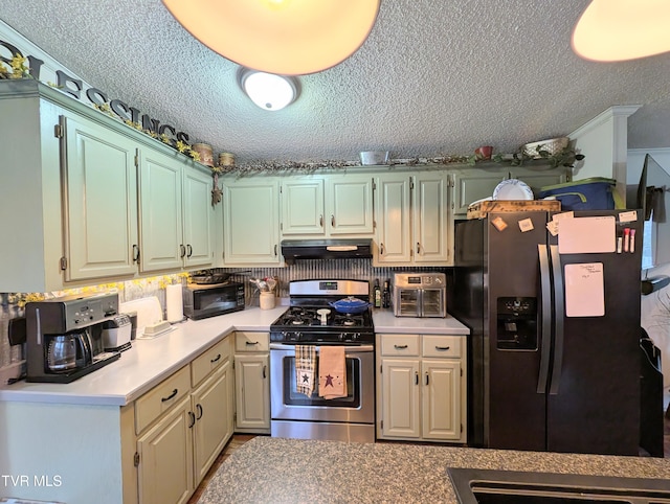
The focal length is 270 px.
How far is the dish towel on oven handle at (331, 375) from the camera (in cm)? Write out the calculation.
Endpoints: (332, 346), (332, 399)
Real size ≈ 38.5 cm
Apparent size = 399 - 346 = 53 px
Distance = focal length * real size / apparent size = 270 * 38.5 / 53 = 196.1 cm
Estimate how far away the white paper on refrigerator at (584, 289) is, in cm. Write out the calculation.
Endpoints: (585, 263), (585, 317)
Real size ≈ 32.2 cm
Apparent size = 317 - 263 = 54 px
Distance = focal length * real size / apparent size = 270 * 32.2 / 54 = 161.0 cm
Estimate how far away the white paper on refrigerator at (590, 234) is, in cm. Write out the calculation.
Endpoints: (557, 236), (615, 234)
Real size ≈ 34.3 cm
Apparent size = sqrt((615 - 557)^2 + (236 - 234)^2) = 58 px
Distance = focal length * real size / apparent size = 270 * 34.3 / 58 = 159.7 cm
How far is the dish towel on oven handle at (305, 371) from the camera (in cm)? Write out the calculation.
Endpoints: (306, 345), (307, 397)
Real size ≈ 38.0 cm
Apparent size = sqrt((307 - 306)^2 + (397 - 345)^2) = 52 px
Distance = focal length * real size / apparent size = 270 * 38.0 / 52 = 197.3 cm
